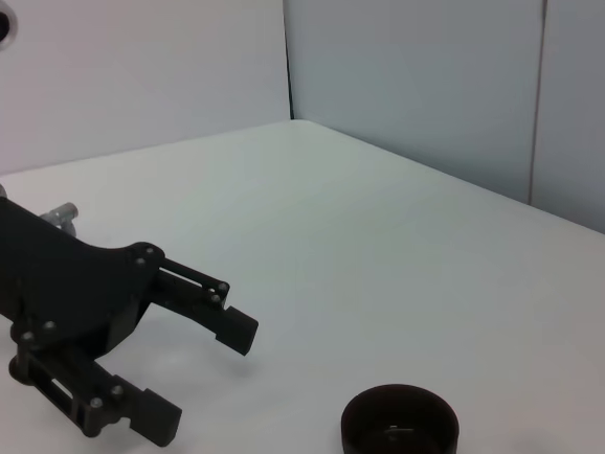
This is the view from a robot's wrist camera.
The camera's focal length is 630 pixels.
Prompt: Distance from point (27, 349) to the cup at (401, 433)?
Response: 0.175 metres

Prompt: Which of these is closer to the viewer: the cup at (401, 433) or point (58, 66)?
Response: the cup at (401, 433)

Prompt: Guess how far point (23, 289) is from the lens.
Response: 0.282 metres

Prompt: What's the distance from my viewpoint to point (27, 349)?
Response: 0.269 metres

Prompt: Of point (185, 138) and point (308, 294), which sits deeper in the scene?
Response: point (185, 138)

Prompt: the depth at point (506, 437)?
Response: 0.305 metres

